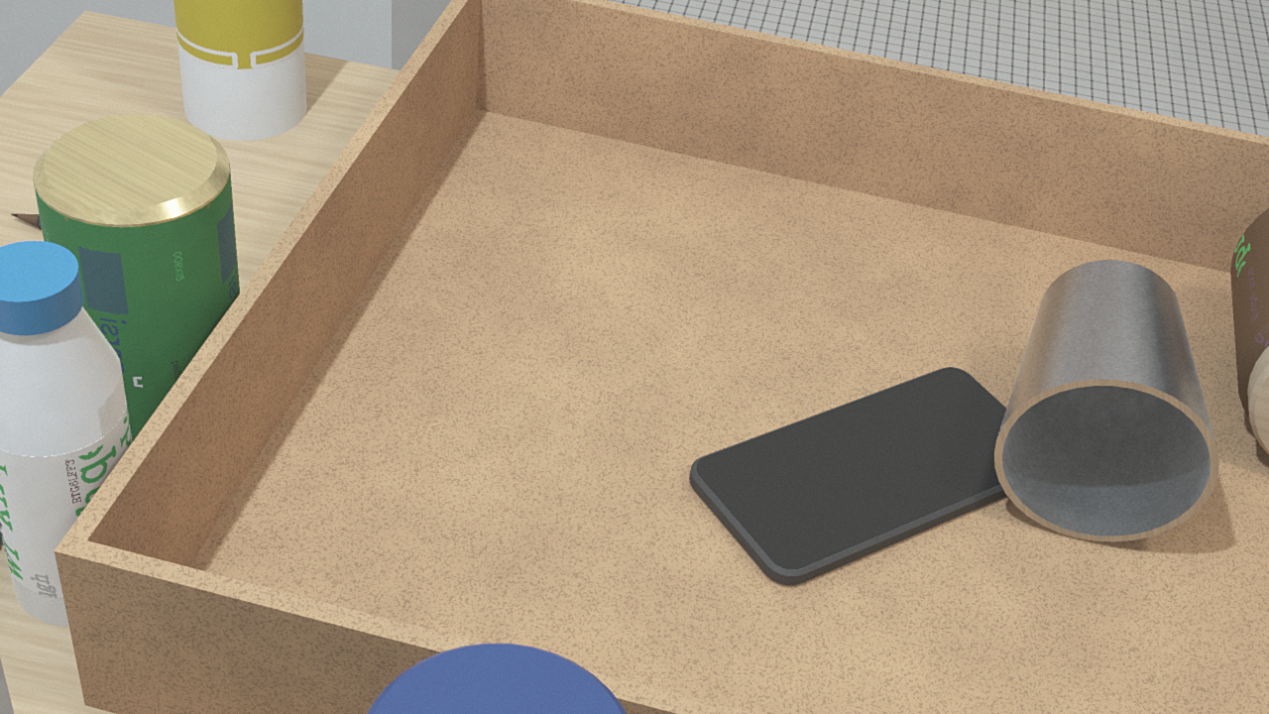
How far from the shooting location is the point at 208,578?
1.591ft

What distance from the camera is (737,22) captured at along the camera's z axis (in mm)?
2464

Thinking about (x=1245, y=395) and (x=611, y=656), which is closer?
(x=611, y=656)

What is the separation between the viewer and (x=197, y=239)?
0.560 metres

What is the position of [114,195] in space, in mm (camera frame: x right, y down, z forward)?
(-175, -54, 546)

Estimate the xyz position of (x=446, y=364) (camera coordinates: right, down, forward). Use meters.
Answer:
(-0.079, 0.003, 0.678)

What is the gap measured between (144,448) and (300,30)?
12.61 inches

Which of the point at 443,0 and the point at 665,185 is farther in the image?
the point at 443,0

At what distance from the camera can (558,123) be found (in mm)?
822

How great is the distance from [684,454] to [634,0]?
192.7 cm

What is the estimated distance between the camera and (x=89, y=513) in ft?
1.641

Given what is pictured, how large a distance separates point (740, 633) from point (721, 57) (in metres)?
0.311

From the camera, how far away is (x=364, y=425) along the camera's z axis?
64.5 centimetres

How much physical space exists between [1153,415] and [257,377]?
35.6cm

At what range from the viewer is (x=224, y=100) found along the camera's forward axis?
2.554 feet

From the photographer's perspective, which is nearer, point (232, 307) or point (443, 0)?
point (232, 307)

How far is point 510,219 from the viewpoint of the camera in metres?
0.759
